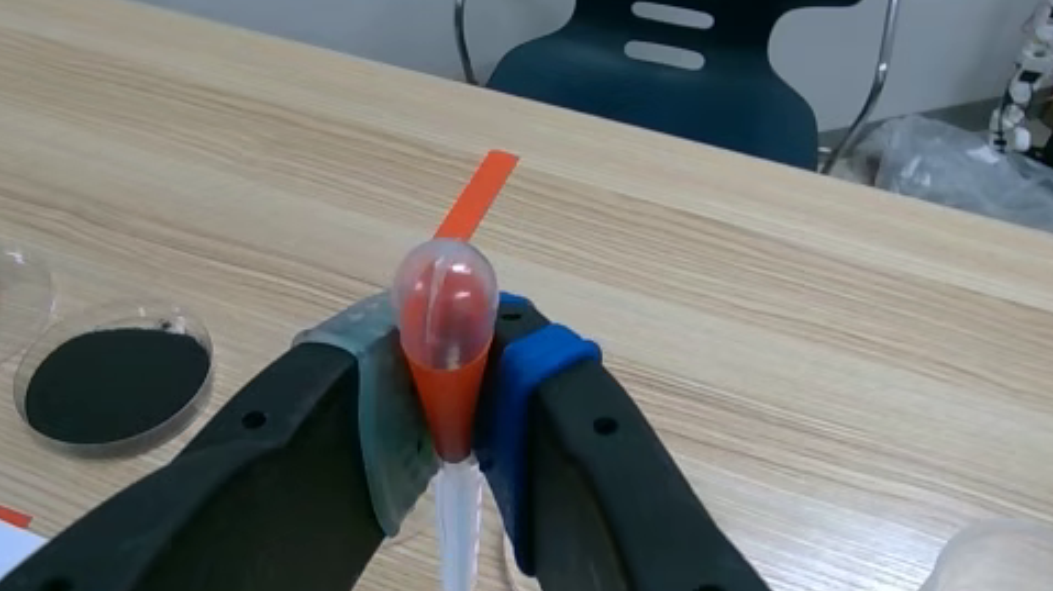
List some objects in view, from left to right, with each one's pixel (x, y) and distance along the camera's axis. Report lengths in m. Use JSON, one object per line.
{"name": "black powder", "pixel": [100, 385], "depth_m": 0.404}
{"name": "petri dish", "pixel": [119, 378], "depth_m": 0.407}
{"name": "red tape strip", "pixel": [475, 198], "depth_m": 0.518}

